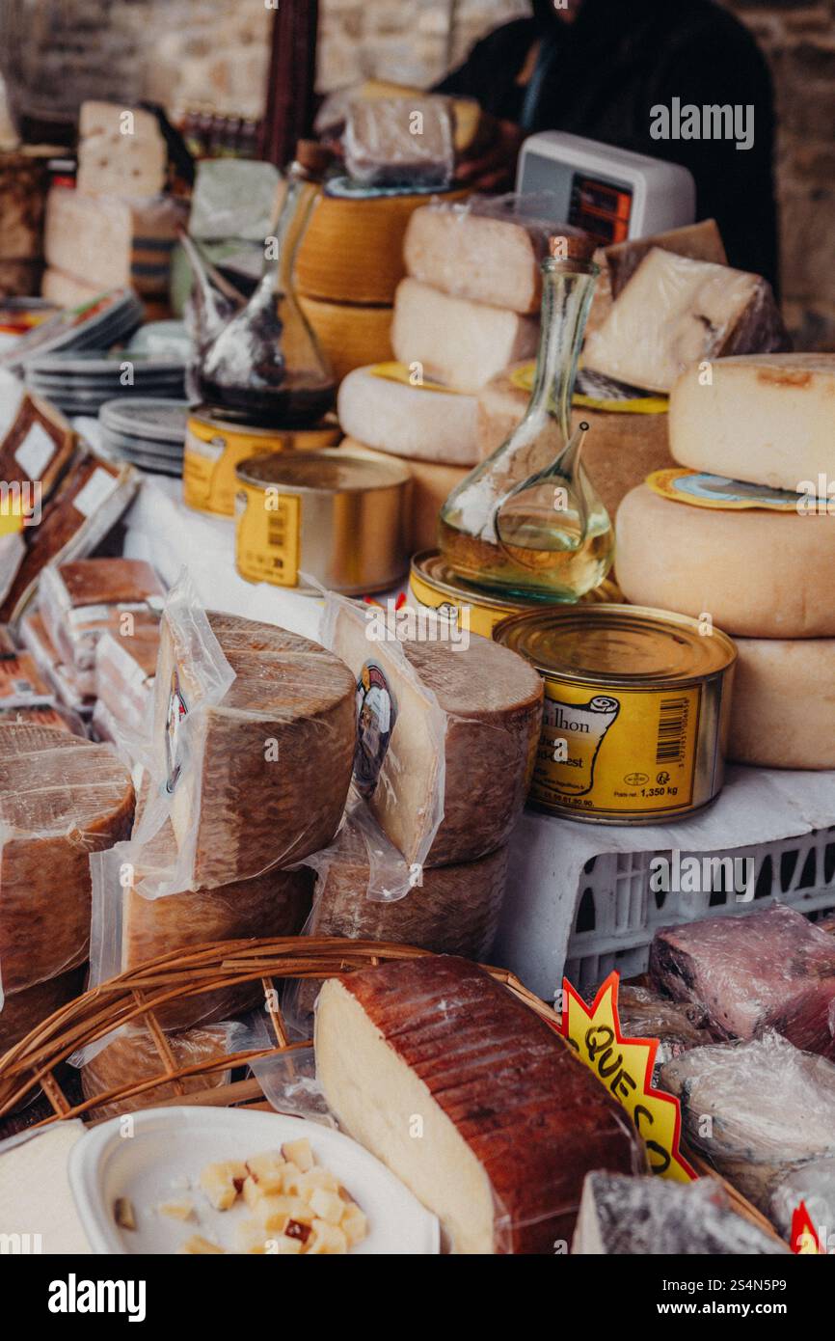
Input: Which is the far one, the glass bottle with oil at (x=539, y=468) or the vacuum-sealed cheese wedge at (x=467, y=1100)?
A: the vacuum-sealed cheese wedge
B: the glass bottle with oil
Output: B: the glass bottle with oil
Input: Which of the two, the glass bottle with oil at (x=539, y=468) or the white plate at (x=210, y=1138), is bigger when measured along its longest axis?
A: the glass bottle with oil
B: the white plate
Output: A: the glass bottle with oil
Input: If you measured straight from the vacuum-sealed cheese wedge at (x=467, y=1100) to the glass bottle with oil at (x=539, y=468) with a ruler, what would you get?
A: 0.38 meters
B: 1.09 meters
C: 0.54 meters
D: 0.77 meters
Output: C: 0.54 meters
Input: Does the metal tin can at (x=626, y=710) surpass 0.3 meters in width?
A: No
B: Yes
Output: A: No
